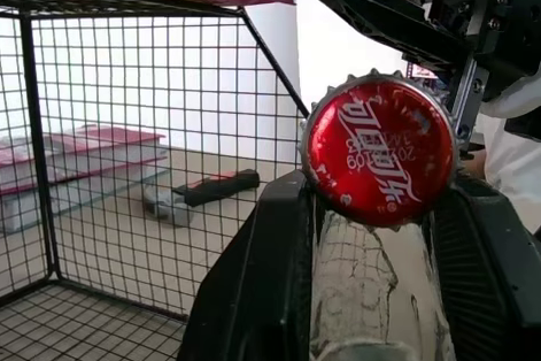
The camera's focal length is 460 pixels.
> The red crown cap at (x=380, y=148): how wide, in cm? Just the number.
2.6
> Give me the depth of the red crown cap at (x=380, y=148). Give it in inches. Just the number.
3.0
